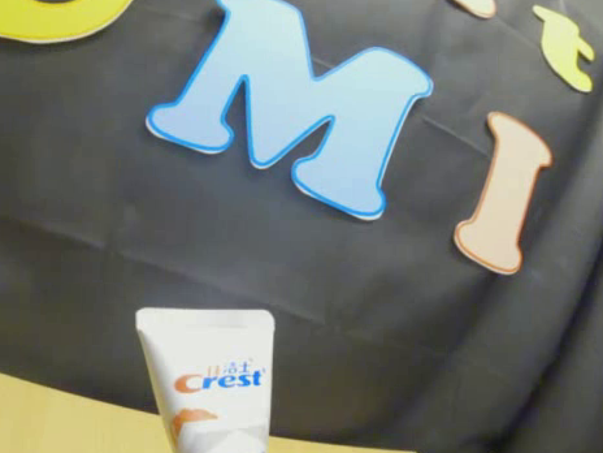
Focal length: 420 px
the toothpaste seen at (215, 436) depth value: 0.086 meters
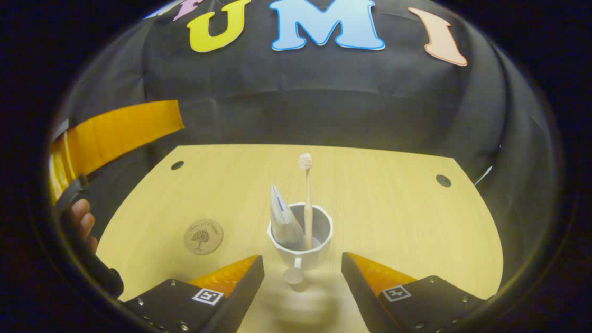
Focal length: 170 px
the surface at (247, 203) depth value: 0.341 meters
